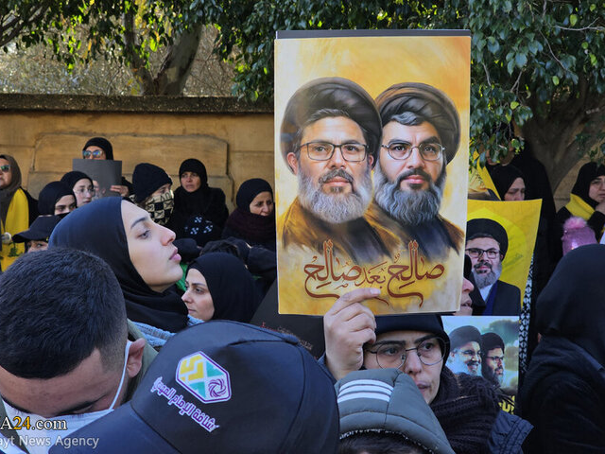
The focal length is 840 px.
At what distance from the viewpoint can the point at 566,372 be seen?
122 inches

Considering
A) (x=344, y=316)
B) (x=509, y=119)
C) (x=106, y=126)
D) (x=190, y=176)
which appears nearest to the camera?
(x=344, y=316)

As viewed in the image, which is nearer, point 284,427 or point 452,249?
point 284,427

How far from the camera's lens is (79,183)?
630 cm

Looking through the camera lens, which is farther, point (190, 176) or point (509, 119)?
point (190, 176)

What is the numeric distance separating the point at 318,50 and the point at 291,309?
2.85ft

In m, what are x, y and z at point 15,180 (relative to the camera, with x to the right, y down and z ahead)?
(-2.48, -0.40, 7.17)

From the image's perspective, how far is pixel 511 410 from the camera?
3335 millimetres

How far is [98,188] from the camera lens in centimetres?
662

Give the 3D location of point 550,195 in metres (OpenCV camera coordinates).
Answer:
(2.02, -0.26, 6.84)

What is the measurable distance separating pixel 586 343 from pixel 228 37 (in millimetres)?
4856

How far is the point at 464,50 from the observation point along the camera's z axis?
2.80 meters

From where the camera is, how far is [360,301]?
2769 mm

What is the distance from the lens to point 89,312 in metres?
1.53

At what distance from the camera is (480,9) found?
4.74 m

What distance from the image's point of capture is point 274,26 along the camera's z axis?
20.6 ft

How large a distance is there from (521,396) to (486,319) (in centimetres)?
46

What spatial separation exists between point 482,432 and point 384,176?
34.8 inches

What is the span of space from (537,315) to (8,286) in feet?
7.43

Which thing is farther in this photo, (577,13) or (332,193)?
(577,13)

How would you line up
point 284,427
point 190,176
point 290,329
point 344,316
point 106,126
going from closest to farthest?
point 284,427 < point 344,316 < point 290,329 < point 190,176 < point 106,126

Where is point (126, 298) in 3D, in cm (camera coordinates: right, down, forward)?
(-53, 22, 251)

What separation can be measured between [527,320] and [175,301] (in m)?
2.57
